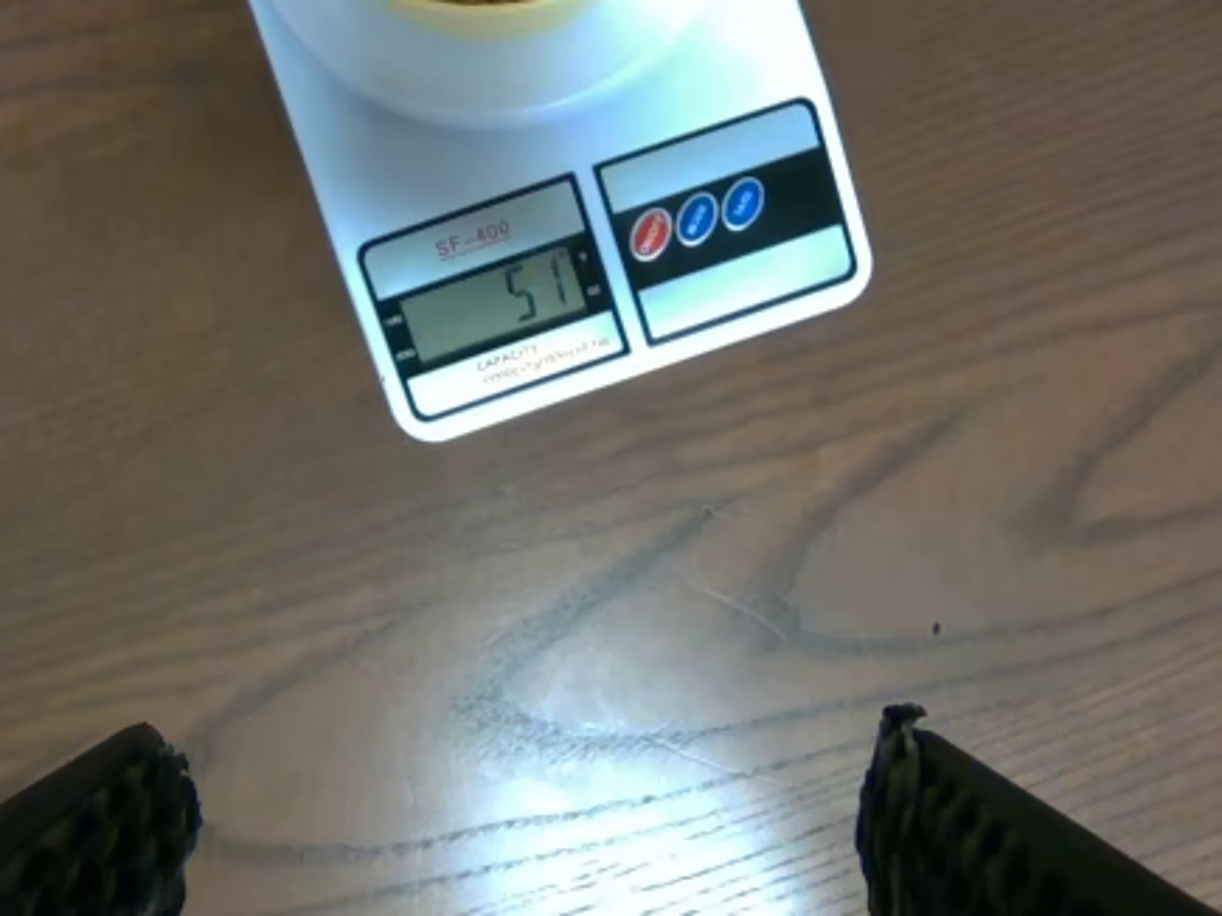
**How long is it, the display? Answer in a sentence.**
The object referred to as the display is roughly 51 millimetres long.

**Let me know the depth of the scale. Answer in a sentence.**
The scale sits 267 millimetres from the camera.

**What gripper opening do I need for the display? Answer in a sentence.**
The display measures 20 millimetres across.

